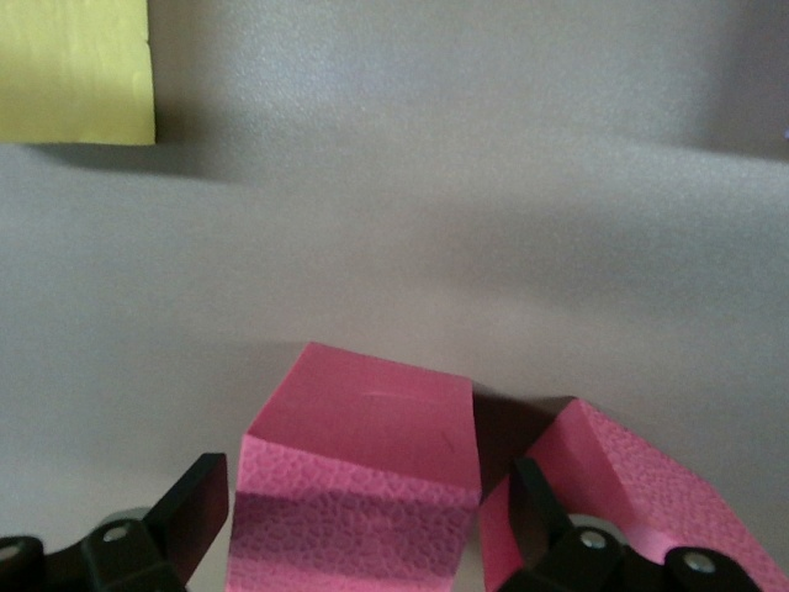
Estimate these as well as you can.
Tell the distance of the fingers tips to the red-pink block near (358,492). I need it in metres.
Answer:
I estimate 0.05 m.
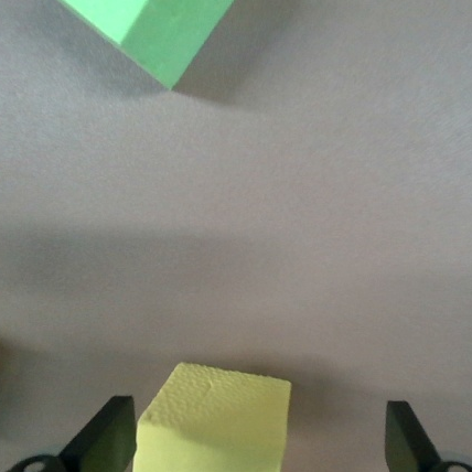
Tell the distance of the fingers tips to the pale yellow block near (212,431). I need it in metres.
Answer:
I estimate 0.02 m.
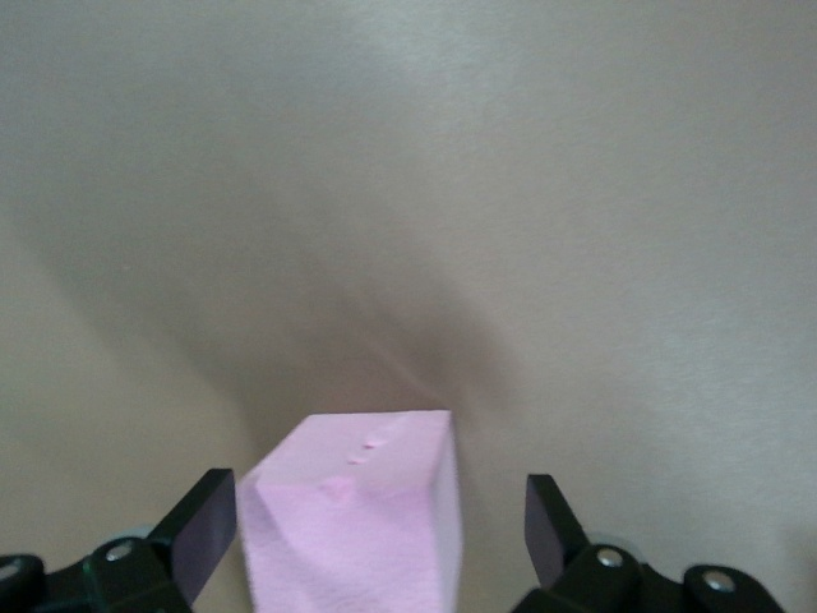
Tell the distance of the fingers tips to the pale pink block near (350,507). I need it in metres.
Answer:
I estimate 0.02 m.
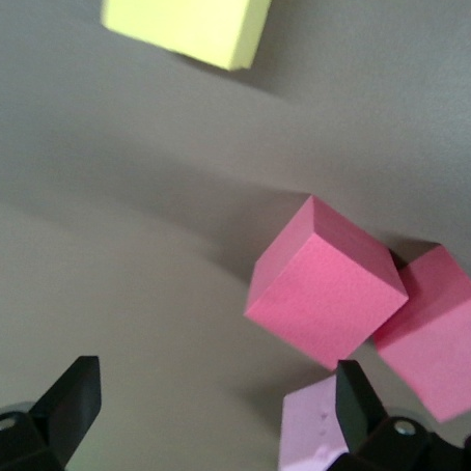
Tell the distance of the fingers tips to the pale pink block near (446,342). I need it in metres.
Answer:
I estimate 0.12 m.
